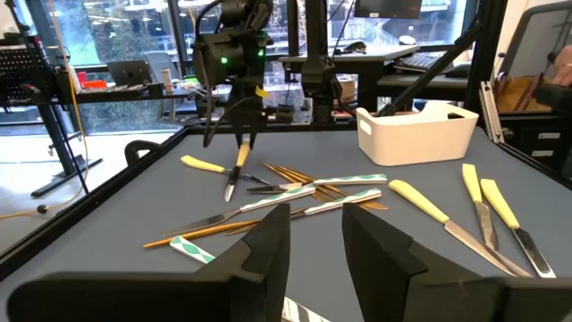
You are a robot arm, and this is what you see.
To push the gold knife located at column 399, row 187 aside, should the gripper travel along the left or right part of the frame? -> right
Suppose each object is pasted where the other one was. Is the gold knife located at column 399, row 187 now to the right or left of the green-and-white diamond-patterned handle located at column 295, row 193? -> left
